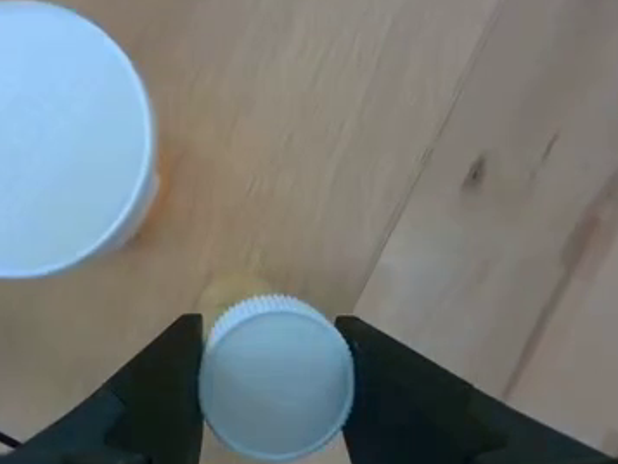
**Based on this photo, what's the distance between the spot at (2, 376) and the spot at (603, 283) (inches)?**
11.9 inches

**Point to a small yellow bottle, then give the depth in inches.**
(274, 380), 3.4 inches

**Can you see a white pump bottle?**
no

